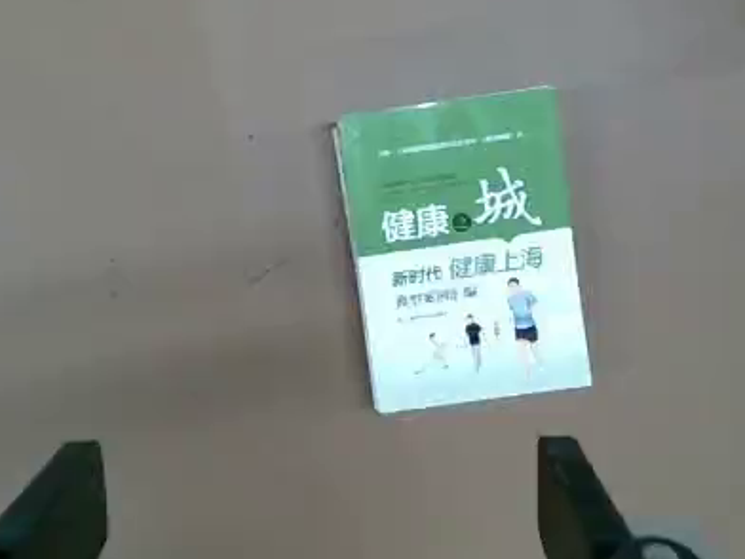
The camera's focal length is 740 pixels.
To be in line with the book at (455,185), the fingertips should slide 3.0 in right.
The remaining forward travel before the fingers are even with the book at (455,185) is 17.0 in.
